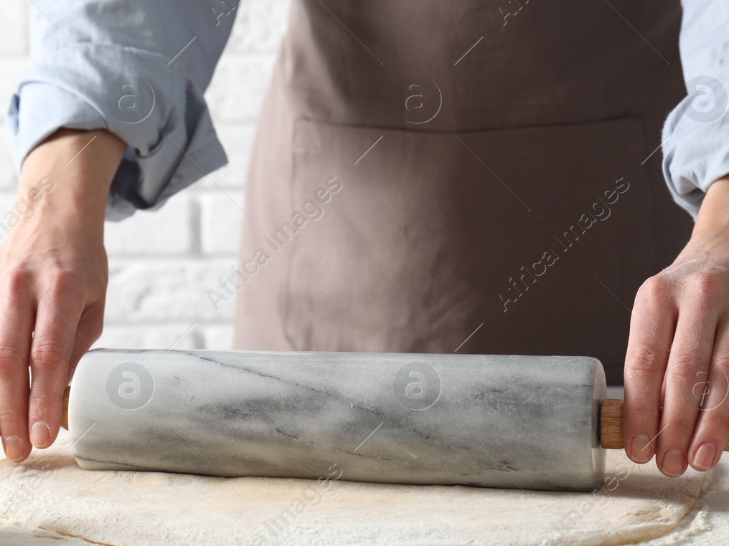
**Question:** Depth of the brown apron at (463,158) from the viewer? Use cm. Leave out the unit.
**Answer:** 98.8

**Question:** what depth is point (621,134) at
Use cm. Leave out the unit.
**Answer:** 99.2

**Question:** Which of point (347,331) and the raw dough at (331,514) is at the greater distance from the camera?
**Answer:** point (347,331)

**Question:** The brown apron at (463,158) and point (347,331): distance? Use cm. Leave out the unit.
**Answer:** 13.9

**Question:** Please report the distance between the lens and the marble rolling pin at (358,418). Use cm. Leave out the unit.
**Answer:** 77.9

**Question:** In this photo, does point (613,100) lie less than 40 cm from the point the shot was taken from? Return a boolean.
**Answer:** false

